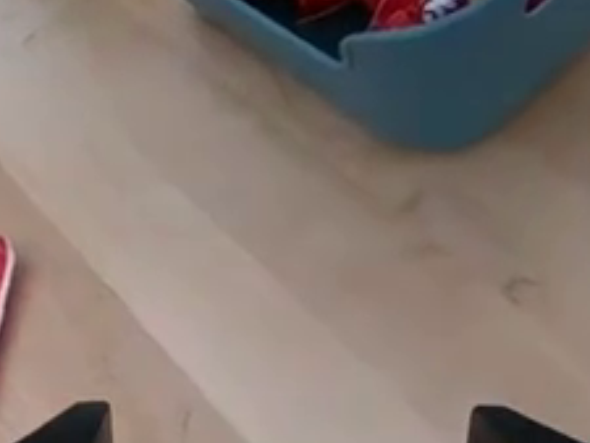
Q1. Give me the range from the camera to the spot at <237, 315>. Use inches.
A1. 12.0

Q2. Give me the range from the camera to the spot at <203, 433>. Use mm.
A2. 283

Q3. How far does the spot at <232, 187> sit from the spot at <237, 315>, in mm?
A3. 57

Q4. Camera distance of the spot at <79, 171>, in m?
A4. 0.362

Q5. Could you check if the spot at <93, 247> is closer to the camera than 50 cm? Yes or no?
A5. yes

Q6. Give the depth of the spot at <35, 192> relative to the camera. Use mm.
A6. 362

